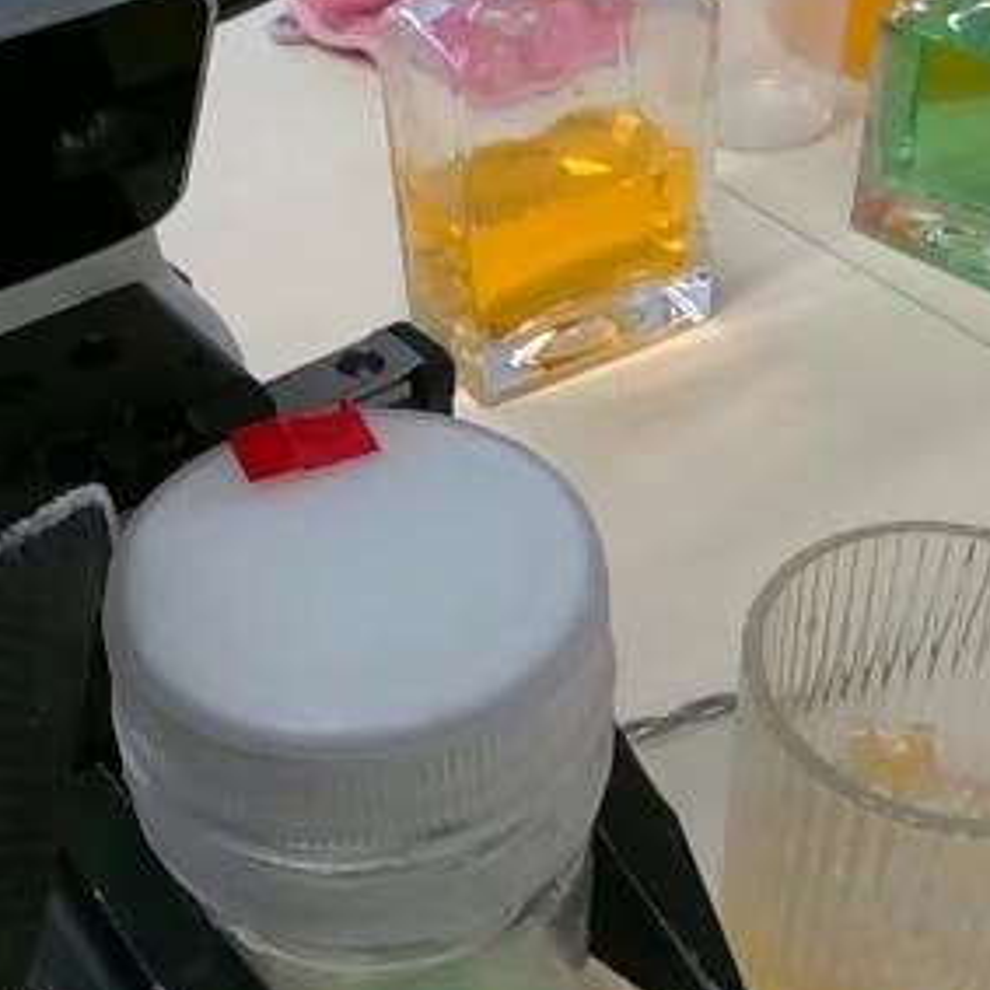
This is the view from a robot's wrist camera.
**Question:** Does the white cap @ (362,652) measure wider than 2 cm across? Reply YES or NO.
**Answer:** YES

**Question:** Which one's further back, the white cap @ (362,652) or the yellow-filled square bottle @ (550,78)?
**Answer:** yellow-filled square bottle

